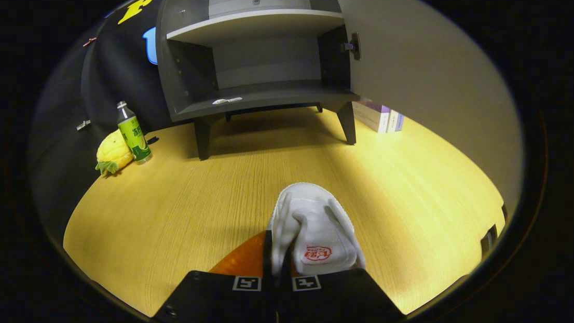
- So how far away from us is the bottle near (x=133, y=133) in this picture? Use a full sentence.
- The picture puts the bottle near (x=133, y=133) at a depth of 283 mm.
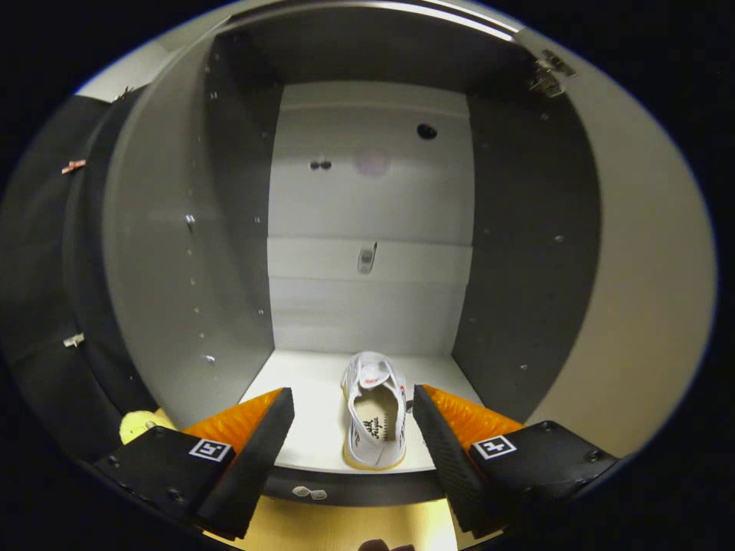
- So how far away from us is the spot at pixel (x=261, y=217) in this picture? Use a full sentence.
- The picture puts the spot at pixel (x=261, y=217) at a depth of 362 mm.
